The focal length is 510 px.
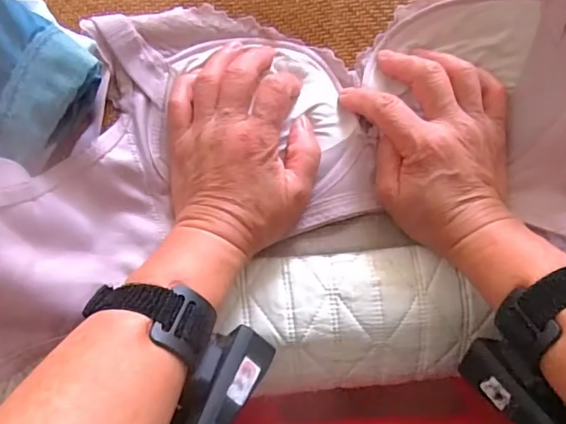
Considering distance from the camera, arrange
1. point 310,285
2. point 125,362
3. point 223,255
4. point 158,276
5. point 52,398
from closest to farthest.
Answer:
1. point 52,398
2. point 125,362
3. point 158,276
4. point 223,255
5. point 310,285

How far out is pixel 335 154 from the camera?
0.340 m

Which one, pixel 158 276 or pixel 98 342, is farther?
pixel 158 276

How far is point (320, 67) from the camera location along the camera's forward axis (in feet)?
1.148

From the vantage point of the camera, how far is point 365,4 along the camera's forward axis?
34.4 cm

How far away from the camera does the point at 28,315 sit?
0.296 metres

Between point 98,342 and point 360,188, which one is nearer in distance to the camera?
point 98,342

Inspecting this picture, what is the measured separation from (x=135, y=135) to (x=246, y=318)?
0.463 ft

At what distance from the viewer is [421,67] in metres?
0.312

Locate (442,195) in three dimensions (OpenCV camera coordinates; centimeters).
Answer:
(9.7, -1.0, 30.5)

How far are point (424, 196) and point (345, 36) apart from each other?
0.412 ft

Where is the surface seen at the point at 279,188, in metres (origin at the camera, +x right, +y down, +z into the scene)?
(-0.001, -0.015, 0.315)

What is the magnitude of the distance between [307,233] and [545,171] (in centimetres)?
15.9

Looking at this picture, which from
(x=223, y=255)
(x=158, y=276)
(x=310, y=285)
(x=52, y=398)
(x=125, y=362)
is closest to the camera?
(x=52, y=398)

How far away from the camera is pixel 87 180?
33.0 cm

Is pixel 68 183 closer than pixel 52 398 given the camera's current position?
No

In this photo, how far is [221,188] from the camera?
31.7cm

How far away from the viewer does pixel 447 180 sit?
30.4cm

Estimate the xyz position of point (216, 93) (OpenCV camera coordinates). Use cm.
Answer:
(-4.1, -7.4, 32.3)

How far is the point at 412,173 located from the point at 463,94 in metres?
0.060

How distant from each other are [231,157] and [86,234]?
10.6 centimetres

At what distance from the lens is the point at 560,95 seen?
30.7 cm

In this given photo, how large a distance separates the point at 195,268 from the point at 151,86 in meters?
0.130
